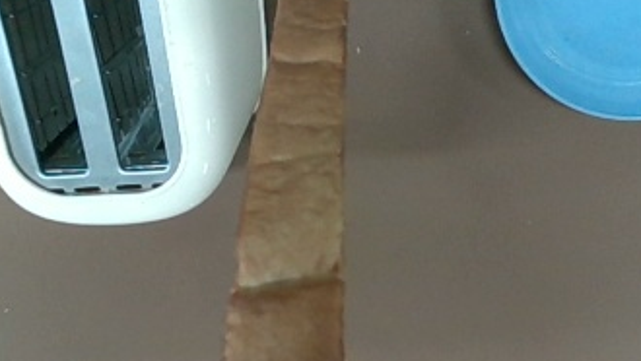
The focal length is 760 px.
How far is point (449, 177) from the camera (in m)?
0.55
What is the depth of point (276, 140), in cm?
14.9
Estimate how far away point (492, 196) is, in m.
0.56
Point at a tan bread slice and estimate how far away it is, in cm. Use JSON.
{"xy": [284, 315], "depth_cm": 12.1}
